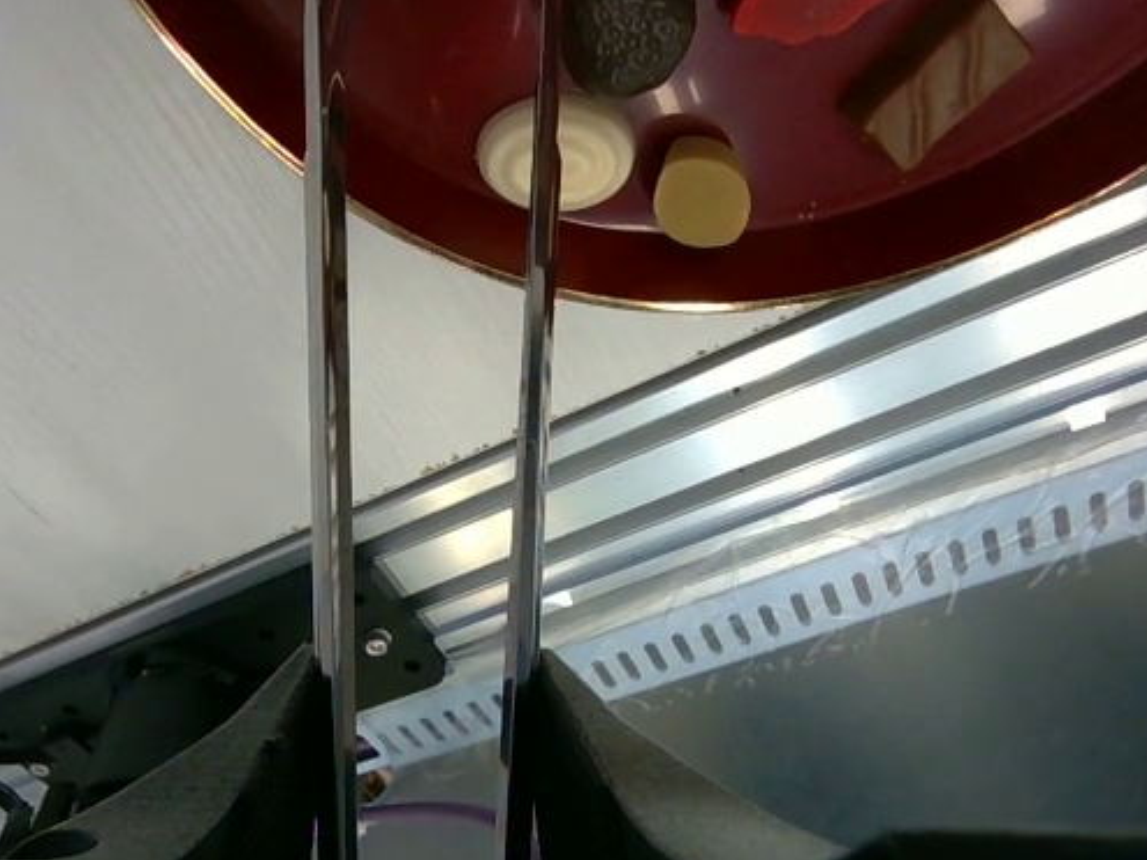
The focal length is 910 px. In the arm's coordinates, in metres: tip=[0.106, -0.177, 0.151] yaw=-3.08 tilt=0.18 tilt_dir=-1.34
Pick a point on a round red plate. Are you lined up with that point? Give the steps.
Round red plate: pixel (1087, 112)
Where the gripper would land: (443, 298)
Error right in the picture: about 0.153 m
Error up in the picture: about 0.056 m
Picture right, in the arm's axes = (cos(yaw), sin(yaw)) = (cos(-3.08), sin(-3.08)) = (-0.998, -0.062)
Picture up, in the arm's axes = (-sin(yaw), cos(yaw)) = (0.062, -0.998)
Move = error right * picture right + error up * picture up = 0.153 * (-0.998, -0.062) + 0.056 * (0.062, -0.998) = (-0.149, -0.065) m
New position = tip + move = (0.106, -0.177) + (-0.149, -0.065) = (-0.043, -0.242) m
Distance to move = sqrt((-0.149)^2 + (-0.065)^2) = 0.163 m
Lined up (within 0.02 m)? 0.163 >= 0.02, so no
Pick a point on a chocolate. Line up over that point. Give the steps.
Chocolate: pixel (960, 52)
Where the gripper would land: (443, 298)
Error right in the picture: about 0.113 m
Error up in the picture: about 0.069 m
Picture right, in the arm's axes = (cos(yaw), sin(yaw)) = (cos(-3.08), sin(-3.08)) = (-0.998, -0.062)
Picture up, in the arm's axes = (-sin(yaw), cos(yaw)) = (0.062, -0.998)
Move = error right * picture right + error up * picture up = 0.113 * (-0.998, -0.062) + 0.069 * (0.062, -0.998) = (-0.108, -0.076) m
New position = tip + move = (0.106, -0.177) + (-0.108, -0.076) = (-0.002, -0.253) m
Distance to move = sqrt((-0.108)^2 + (-0.076)^2) = 0.132 m
Already lined up (within 0.02 m)? 0.132 >= 0.02, so no
